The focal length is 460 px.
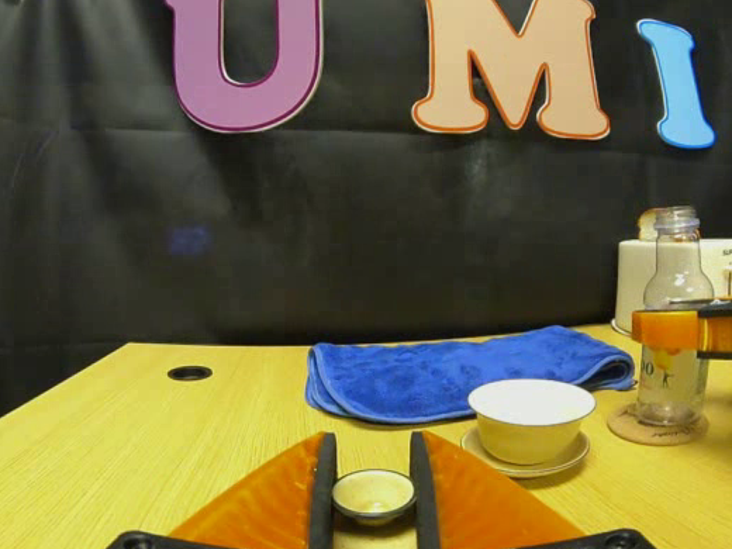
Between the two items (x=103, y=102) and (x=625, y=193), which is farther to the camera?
(x=625, y=193)

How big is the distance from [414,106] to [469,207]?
178 mm

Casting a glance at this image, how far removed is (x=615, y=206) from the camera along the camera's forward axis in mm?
634

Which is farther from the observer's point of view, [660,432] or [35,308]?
[35,308]

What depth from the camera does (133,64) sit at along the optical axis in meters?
0.539

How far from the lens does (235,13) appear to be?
0.518 m

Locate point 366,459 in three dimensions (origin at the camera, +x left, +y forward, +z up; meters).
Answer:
(0.000, 0.300, -0.152)

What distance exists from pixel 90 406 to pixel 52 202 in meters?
0.375

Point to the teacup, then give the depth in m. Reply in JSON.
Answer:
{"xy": [529, 418], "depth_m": 0.250}

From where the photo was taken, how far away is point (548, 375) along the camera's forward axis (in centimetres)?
40.1

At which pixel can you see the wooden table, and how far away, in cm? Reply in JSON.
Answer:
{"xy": [78, 472], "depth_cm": 23.2}

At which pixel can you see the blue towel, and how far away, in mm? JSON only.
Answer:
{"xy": [461, 372], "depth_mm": 414}

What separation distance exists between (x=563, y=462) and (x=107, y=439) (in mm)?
333

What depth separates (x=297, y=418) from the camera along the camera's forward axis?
0.374 metres

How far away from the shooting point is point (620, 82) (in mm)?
601

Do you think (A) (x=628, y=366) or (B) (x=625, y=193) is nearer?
(A) (x=628, y=366)

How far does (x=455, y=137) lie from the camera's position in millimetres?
590

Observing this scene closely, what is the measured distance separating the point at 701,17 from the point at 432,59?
685 mm

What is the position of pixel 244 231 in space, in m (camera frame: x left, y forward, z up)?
(0.168, 0.602, 0.066)

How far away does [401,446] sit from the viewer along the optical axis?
0.320m
